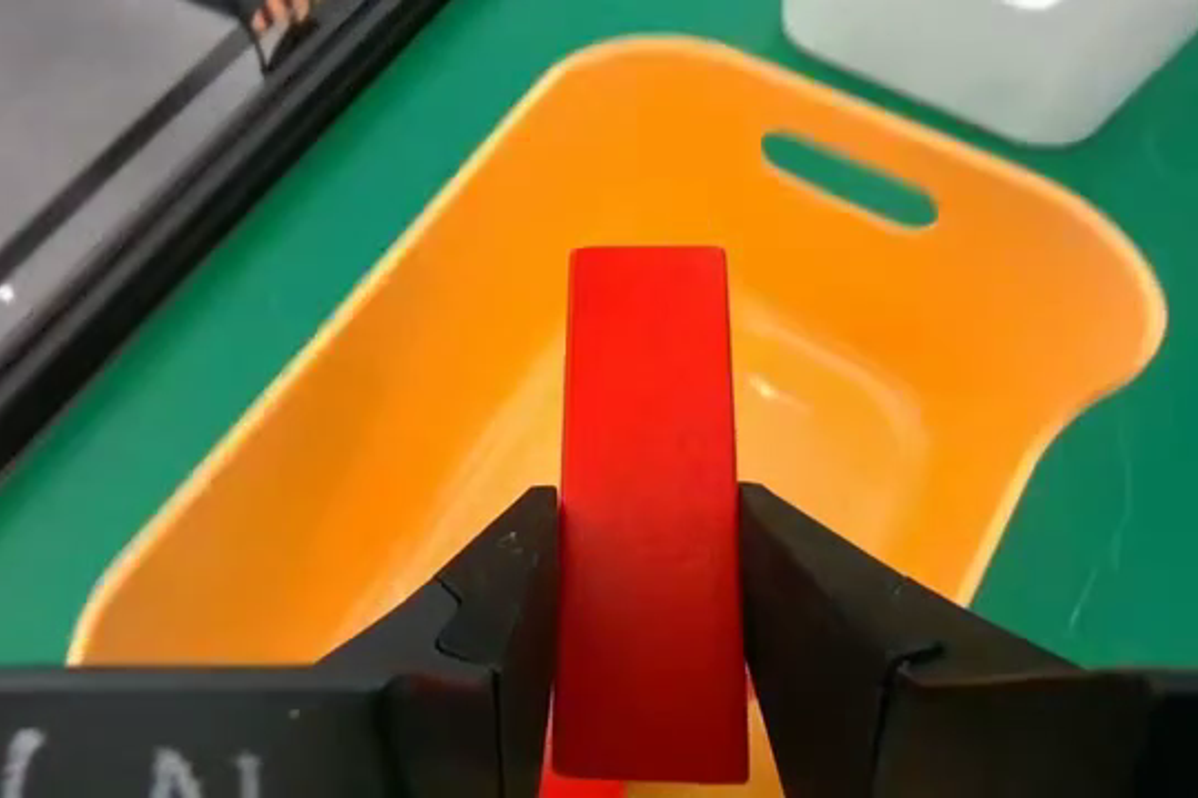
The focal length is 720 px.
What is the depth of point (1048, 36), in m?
0.216
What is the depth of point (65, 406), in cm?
23.8
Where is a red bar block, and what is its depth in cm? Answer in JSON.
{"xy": [651, 686], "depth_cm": 9.2}
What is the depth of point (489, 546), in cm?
8.4
